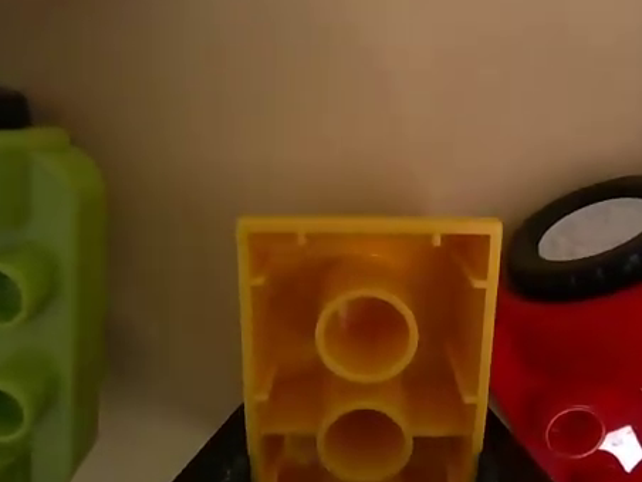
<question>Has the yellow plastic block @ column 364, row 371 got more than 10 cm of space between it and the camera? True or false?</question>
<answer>false</answer>
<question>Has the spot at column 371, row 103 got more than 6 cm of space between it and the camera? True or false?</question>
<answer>true</answer>
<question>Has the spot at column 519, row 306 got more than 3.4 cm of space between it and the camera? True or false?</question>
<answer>true</answer>
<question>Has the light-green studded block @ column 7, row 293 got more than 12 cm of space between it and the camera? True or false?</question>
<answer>false</answer>
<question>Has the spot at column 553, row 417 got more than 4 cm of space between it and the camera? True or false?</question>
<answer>true</answer>
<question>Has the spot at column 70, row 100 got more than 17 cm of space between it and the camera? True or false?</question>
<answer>false</answer>
